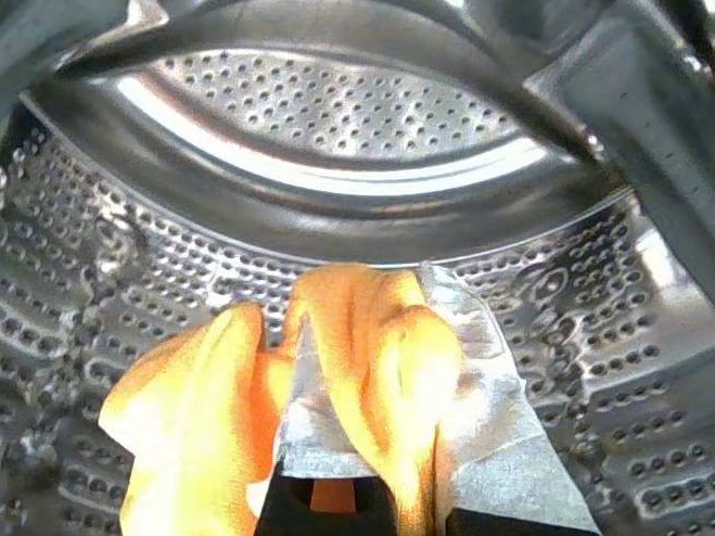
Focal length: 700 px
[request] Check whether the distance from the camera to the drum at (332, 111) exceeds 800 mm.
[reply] No.
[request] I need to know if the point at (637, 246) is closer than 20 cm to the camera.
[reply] No.
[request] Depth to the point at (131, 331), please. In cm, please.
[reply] It's about 45.2 cm away.
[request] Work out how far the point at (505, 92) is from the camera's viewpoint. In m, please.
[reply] 0.541 m, roughly.
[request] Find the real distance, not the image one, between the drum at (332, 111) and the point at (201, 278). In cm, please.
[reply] ~16.6 cm
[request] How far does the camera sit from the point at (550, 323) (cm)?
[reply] I'd say 48.8 cm.
